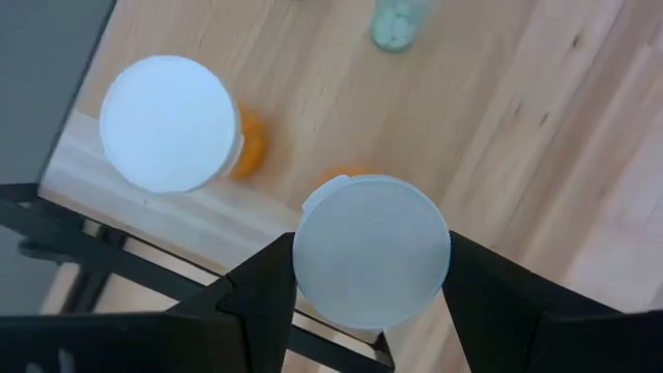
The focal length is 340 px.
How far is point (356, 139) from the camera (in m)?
0.172
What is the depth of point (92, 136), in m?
0.172
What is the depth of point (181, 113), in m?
0.107
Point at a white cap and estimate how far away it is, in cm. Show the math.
Pixel: (169, 118)
Edges: (134, 65), (201, 184)
Size in pixels = √((201 − 134)² + (184 − 65)²) = 137 px
True size ≈ 4.4 cm
Distance = focal length × true size / size in pixels = 340 × 4.4 / 137 = 10.9 cm
